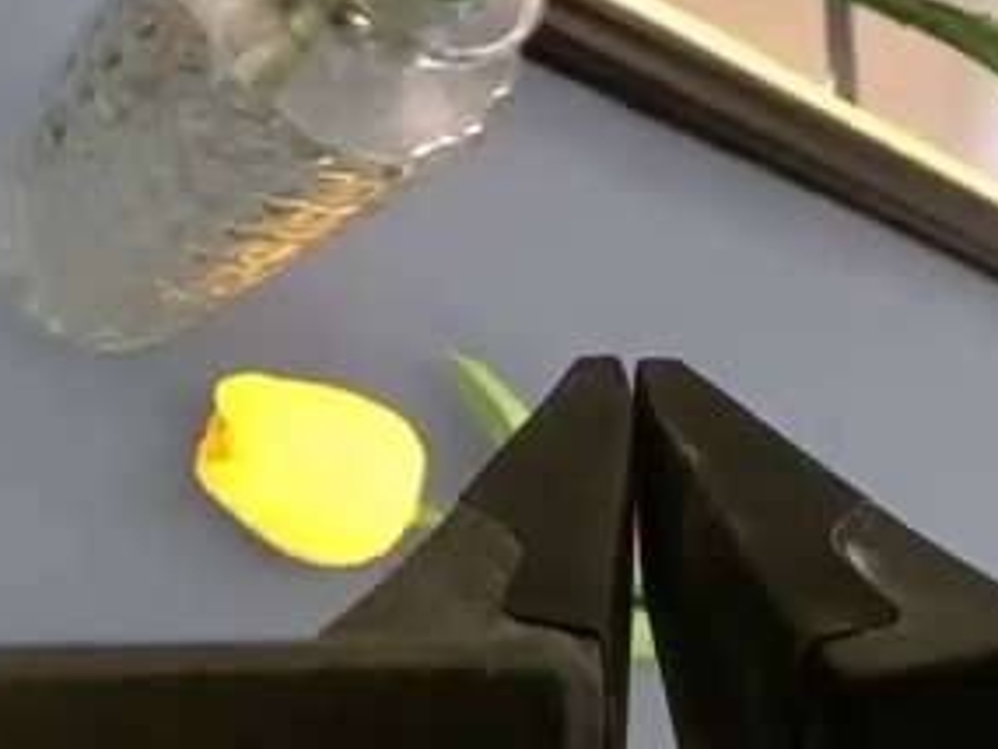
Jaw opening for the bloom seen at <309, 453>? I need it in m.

0.047 m

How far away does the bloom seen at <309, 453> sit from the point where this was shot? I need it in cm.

23.4 cm

